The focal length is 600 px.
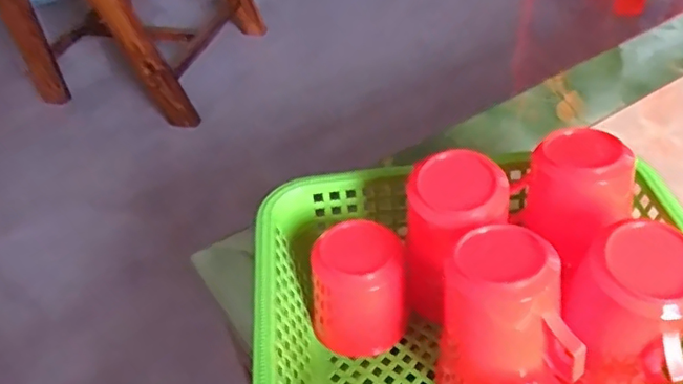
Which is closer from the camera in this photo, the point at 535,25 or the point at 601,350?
the point at 601,350

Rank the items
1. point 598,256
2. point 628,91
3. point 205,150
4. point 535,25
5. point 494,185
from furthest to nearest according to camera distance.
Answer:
point 535,25 > point 205,150 > point 628,91 > point 494,185 > point 598,256

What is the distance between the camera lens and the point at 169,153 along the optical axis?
154.9 cm

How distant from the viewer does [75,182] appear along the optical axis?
1.491 m

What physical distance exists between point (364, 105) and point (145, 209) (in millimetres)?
617

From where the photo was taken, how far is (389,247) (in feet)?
1.347

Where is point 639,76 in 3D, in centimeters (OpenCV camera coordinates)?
(34.1, -13.3, 68.6)

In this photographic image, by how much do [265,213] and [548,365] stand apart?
219 mm

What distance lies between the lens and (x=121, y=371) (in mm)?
1024

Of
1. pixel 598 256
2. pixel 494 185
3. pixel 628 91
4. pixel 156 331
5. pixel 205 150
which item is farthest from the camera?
pixel 205 150

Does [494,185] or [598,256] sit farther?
[494,185]

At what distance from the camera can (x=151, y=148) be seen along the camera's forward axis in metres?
1.546

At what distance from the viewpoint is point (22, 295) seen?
1.332 m

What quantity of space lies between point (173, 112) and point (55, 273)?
0.445 meters

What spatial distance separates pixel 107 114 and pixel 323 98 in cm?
57.3

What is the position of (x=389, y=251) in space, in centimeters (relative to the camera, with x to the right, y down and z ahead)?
(3.3, 4.0, 40.7)

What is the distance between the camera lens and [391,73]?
1612 millimetres

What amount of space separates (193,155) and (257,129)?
0.584ft

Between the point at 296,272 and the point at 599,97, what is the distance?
40.9 centimetres

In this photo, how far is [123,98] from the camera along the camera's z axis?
161.0cm

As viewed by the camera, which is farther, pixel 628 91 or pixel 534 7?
pixel 534 7

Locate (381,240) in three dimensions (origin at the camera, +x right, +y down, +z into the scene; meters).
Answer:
(0.027, 0.034, 0.414)

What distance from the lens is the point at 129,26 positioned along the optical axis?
1.494m
